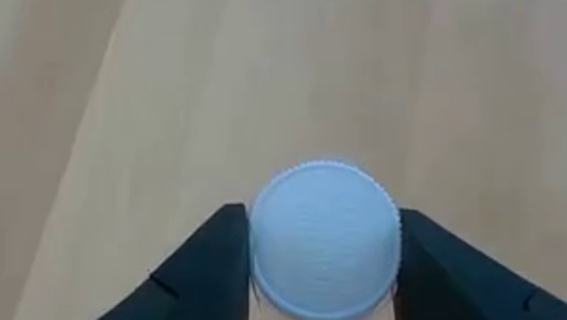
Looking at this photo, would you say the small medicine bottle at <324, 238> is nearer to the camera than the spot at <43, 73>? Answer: Yes.
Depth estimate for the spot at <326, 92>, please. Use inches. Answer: 10.5 inches.
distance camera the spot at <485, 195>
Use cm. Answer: 25.1 centimetres.
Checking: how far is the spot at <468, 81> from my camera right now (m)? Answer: 0.267 metres.
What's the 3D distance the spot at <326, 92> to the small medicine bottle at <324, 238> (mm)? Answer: 171 millimetres.
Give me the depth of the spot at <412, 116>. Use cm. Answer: 26.2 centimetres.
